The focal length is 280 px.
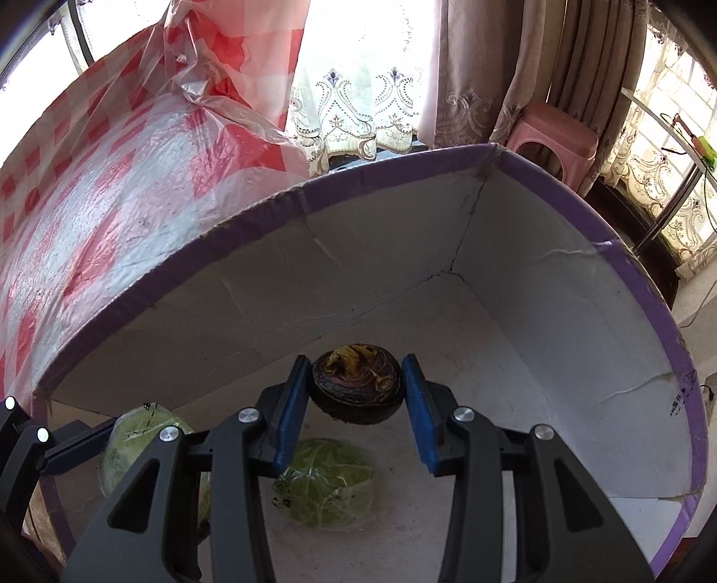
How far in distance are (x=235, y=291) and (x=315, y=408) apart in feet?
0.313

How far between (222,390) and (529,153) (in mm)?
1210

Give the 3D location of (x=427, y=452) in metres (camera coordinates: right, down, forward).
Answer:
(0.020, 0.046, 0.069)

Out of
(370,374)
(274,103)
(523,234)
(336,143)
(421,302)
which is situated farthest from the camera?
(336,143)

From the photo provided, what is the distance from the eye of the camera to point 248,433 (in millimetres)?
69

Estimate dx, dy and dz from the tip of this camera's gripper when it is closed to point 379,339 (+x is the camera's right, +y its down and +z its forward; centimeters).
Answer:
(1.4, -0.6, 5.9)

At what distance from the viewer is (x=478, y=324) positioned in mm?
187

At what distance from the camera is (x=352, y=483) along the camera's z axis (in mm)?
121

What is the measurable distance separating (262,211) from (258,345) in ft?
0.304

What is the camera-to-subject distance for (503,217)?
0.136 m

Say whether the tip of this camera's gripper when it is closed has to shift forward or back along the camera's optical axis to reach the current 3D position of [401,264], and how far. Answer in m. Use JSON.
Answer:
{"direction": "forward", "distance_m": 0.041}

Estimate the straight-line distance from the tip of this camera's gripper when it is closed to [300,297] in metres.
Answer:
0.051

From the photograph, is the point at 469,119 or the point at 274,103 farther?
the point at 469,119

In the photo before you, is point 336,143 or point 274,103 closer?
point 274,103

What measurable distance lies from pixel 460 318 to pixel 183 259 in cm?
17.6

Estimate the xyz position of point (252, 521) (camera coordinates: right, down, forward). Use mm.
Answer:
(-22, 49, 41)

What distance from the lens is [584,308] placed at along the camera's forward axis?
0.369ft

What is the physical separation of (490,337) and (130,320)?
0.218m

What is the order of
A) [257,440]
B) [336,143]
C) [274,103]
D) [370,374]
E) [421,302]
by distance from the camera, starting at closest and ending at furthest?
[257,440] < [370,374] < [421,302] < [274,103] < [336,143]

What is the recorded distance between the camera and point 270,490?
142mm

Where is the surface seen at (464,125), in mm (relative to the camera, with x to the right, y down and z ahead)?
(362, -572, 752)

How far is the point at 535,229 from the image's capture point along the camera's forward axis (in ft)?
0.398

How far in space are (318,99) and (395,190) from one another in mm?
875

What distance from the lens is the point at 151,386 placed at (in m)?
0.132

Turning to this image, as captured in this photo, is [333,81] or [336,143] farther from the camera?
[336,143]

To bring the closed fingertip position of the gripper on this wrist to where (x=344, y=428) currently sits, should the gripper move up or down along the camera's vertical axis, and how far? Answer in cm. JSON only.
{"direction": "down", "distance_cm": 4.8}

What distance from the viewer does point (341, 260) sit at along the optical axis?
141 mm
